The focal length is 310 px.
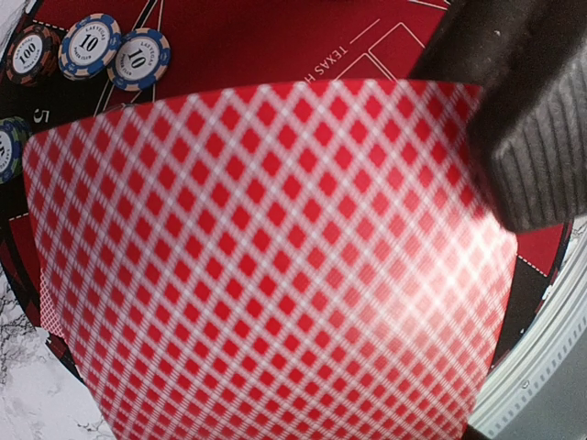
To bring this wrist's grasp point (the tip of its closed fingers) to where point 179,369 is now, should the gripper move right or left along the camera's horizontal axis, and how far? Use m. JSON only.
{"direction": "left", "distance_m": 0.016}

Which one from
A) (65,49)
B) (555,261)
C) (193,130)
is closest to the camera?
(193,130)

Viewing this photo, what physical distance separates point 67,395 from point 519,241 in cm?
38.2

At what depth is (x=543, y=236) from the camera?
20.5 centimetres

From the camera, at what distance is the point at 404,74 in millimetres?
168

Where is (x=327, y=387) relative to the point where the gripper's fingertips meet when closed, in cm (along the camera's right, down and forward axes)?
(0.3, -3.1, -5.5)

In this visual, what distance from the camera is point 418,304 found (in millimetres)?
37

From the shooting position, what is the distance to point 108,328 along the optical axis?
33mm

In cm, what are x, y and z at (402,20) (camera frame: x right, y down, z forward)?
(6.6, -13.3, 16.2)

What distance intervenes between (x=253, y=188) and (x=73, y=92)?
19.1cm

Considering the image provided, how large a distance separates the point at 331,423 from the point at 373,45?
0.19m

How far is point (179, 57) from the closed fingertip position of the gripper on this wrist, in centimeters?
17.4

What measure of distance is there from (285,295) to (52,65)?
8.25 inches

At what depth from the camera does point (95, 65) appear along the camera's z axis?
0.429 ft

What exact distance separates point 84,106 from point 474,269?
0.663ft

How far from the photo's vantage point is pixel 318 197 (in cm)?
3.2

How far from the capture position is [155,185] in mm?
29

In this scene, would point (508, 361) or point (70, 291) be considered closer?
point (70, 291)

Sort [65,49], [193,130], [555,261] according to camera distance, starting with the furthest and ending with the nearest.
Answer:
[555,261] → [65,49] → [193,130]

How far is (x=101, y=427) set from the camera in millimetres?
184

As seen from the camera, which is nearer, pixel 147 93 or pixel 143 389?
pixel 143 389

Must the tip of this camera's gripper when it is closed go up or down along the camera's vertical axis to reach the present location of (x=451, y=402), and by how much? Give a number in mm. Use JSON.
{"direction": "up", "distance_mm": 23}

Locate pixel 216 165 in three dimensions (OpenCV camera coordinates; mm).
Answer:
(-8, -6, 29)

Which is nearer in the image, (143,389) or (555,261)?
(143,389)

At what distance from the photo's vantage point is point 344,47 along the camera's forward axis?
161 millimetres

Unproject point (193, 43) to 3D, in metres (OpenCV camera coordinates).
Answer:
(-0.061, -0.105, 0.149)
